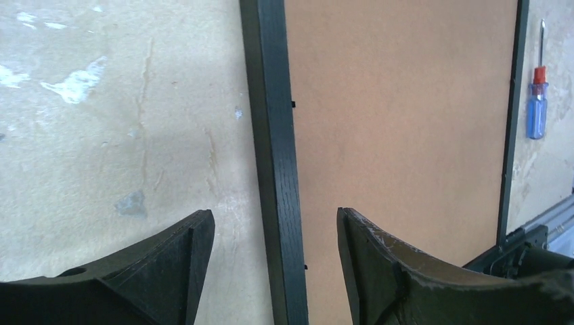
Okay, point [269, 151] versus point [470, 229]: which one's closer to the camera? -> point [269, 151]
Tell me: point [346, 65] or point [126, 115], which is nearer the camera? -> point [126, 115]
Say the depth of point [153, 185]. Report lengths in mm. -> 173 millimetres
